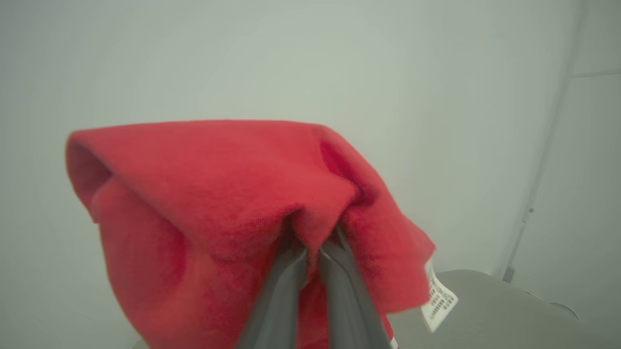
distance camera the point at (524, 27)
Answer in inches. Leave out the unit. 24.6
Order the point at (51, 123) and the point at (67, 299) by distance to the camera: which is closest? point at (51, 123)
The point at (96, 299) closer than the point at (161, 46)? Return a boolean. False
What depth does the camera see the point at (98, 96) at (inches)? Leave out the unit. 17.4
The point at (265, 112) — depth (inches)? Leave out the unit. 21.4
